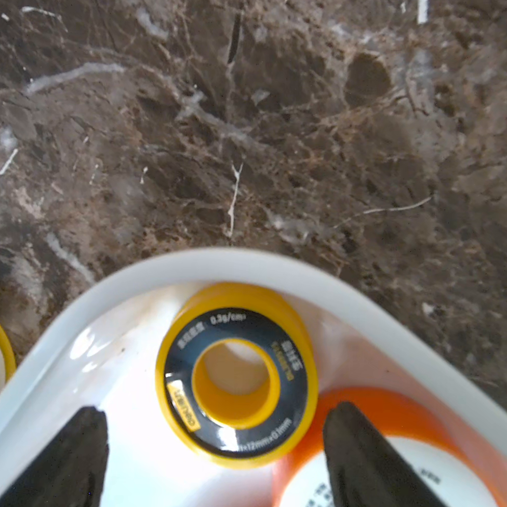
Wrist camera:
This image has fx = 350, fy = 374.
1. Would a hand coming straight in from the right edge of the frame pass the black-ringed yellow spool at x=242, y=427's horizontal position before reaching the orange-rimmed roll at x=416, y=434's?
a. no
b. yes
a. no
2. With only leftward moves allowed in the camera's view, which of the orange-rimmed roll or the black-ringed yellow spool should be moved to close the gap between them?
a. the black-ringed yellow spool
b. the orange-rimmed roll
b. the orange-rimmed roll
